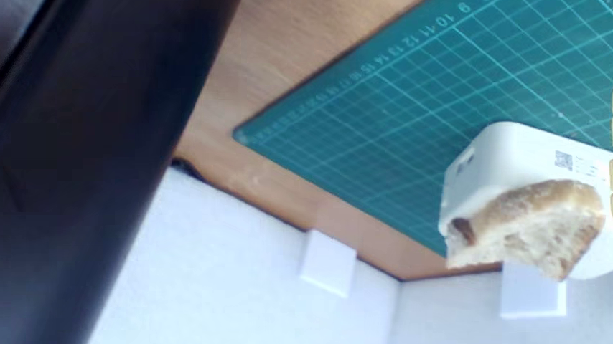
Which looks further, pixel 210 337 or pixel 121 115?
pixel 210 337

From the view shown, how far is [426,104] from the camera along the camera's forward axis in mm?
395

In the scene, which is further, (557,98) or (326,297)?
(326,297)

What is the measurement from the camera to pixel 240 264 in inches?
24.77

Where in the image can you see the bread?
(527, 226)

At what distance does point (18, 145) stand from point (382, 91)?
0.270 meters

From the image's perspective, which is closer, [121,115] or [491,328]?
[121,115]

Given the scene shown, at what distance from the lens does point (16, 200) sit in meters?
0.178

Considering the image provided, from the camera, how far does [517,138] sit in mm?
377

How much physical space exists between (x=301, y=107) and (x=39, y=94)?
274 millimetres

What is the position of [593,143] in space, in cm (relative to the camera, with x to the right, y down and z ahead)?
(20.5, -2.0, 38.2)

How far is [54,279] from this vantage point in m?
0.190

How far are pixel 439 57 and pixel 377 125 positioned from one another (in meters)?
0.100

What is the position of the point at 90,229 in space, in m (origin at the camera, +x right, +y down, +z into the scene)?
(-0.080, 0.021, 0.202)

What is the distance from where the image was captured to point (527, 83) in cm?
34.9

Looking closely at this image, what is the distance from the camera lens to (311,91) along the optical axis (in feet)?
1.385

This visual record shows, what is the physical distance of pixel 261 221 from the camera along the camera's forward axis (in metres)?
0.659

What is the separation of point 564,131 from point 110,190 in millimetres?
312
